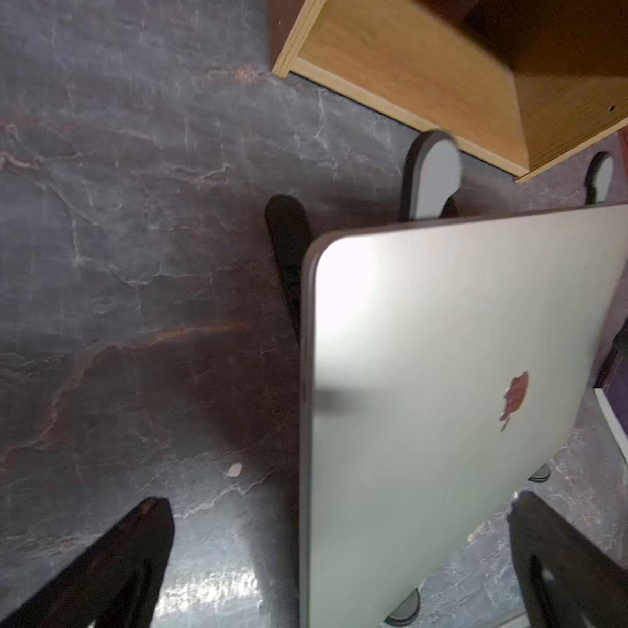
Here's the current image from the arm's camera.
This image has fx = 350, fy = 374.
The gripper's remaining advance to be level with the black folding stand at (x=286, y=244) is 16.3 centimeters.
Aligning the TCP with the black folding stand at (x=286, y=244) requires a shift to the left.
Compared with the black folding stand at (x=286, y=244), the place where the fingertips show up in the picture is lower.
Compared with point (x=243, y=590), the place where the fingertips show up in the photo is higher.
